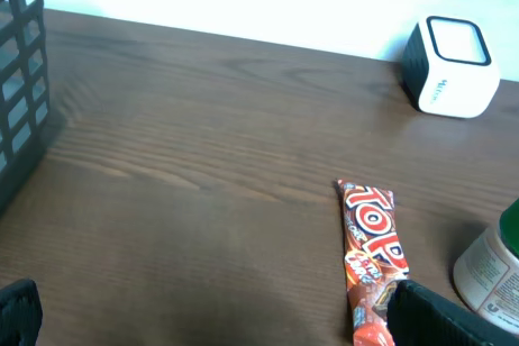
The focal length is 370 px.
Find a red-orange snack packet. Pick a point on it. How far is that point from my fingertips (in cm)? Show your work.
Where the fingertips would meet: at (208, 300), depth: about 9.5 cm
Red-orange snack packet: at (374, 261), depth: about 26.9 cm
Ahead = object depth - fingertip depth = 26.9 - 9.5 = 17.4 cm
Right of the fingertips: about 12.2 cm
Down from the fingertips: about 3.3 cm
Straight-line distance = sqrt(ahead^2 + right^2 + down^2) = sqrt(17.4^2 + 12.2^2 + 3.3^2) = 21.5 cm
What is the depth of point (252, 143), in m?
0.380
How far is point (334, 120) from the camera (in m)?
0.426
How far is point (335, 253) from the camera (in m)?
0.287
